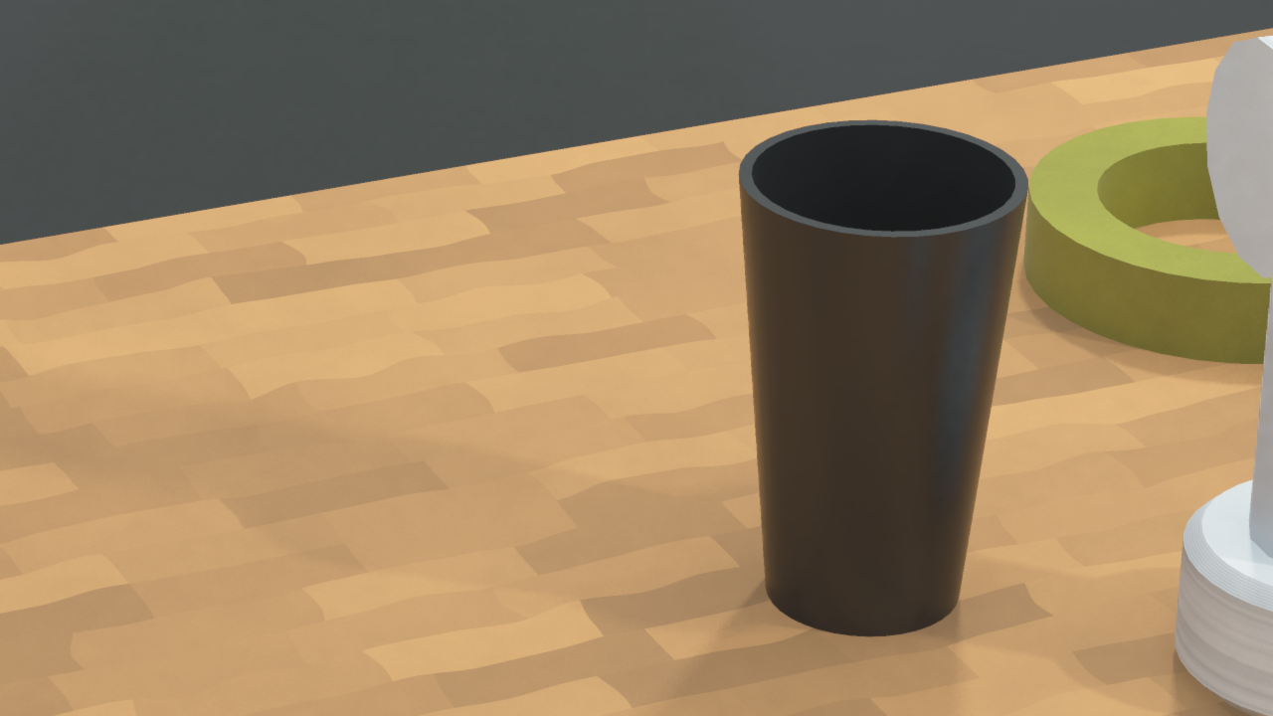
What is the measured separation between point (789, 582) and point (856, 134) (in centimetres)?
10.8

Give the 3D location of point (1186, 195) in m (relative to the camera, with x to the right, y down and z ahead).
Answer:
(0.158, -0.047, 1.275)

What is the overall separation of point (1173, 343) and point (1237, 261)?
0.093ft

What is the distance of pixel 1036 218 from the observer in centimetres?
122.5

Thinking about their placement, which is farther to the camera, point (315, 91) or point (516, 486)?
point (315, 91)

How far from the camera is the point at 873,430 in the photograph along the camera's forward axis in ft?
3.364

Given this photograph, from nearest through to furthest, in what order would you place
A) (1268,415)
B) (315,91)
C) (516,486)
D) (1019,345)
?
(1268,415) < (516,486) < (1019,345) < (315,91)

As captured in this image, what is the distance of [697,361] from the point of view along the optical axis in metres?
1.188

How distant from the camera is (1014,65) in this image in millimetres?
3305

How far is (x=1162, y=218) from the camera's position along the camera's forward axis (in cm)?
127.5

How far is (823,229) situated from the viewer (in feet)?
3.286

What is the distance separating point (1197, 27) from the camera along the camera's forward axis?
133.13 inches

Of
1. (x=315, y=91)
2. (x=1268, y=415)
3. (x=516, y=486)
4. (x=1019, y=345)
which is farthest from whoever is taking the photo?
(x=315, y=91)

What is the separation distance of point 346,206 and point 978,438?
0.949 feet

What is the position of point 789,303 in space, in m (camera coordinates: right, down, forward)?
(0.035, -0.012, 1.018)

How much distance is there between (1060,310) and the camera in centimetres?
121.8

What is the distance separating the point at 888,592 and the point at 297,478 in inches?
6.47

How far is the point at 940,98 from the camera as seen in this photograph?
135.5cm

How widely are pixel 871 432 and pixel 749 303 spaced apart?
4.2cm

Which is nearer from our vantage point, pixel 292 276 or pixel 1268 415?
pixel 1268 415

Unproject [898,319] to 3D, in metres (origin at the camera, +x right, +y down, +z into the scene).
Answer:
(0.060, -0.009, 1.010)

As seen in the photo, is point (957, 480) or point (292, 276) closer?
point (957, 480)

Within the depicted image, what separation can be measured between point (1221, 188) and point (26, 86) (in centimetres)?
230.4
